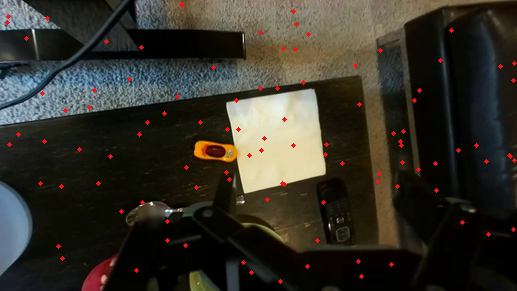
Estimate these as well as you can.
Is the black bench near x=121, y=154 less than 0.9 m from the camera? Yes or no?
yes

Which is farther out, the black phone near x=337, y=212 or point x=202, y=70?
point x=202, y=70

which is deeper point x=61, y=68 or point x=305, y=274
point x=61, y=68

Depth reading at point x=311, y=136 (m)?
0.553 m

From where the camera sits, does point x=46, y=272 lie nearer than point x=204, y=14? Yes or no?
yes

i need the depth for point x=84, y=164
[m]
0.472 m

